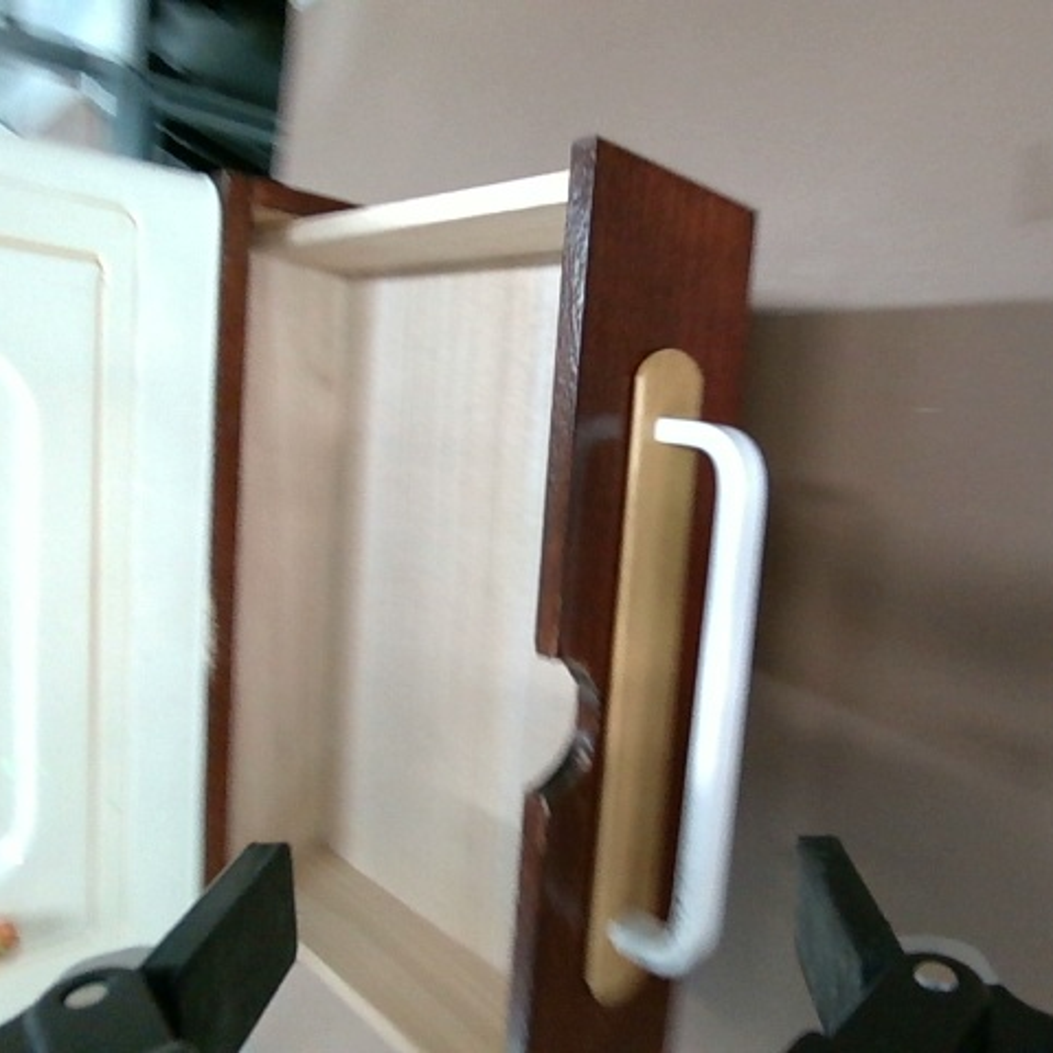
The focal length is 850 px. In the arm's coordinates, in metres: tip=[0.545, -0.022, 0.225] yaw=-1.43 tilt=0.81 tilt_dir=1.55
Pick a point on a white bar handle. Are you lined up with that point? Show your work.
White bar handle: pixel (670, 948)
Going straight down, the gripper lands at: (983, 657)
Gap right in the image ≈ -0.037 m
Gap up in the image ≈ -0.073 m
Image right, in the arm's axes = (cos(yaw), sin(yaw)) = (cos(-1.43), sin(-1.43)) = (0.140, -0.990)
Image up, in the arm's axes = (-sin(yaw), cos(yaw)) = (0.990, 0.140)
Move = gap right * image right + gap up * image up = -0.037 * (0.140, -0.990) + (-0.073) * (0.990, 0.140) = (-0.077, 0.026) m
New position = tip + move = (0.545, -0.022) + (-0.077, 0.026) = (0.468, 0.004) m
Length of the move = sqrt((-0.077)^2 + 0.026^2) = 0.081 m
Lined up (within 0.02 m)? 0.081 >= 0.02, so no
